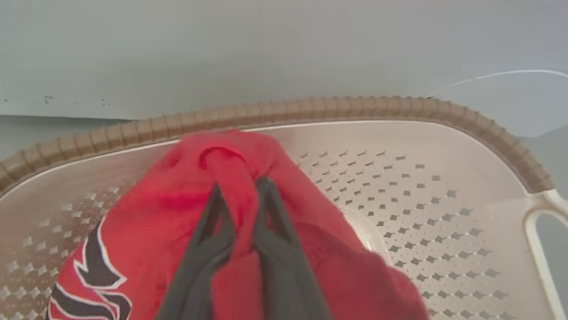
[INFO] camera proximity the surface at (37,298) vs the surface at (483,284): the surface at (37,298)
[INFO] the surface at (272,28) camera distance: 188 mm
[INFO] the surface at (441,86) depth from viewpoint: 252 mm
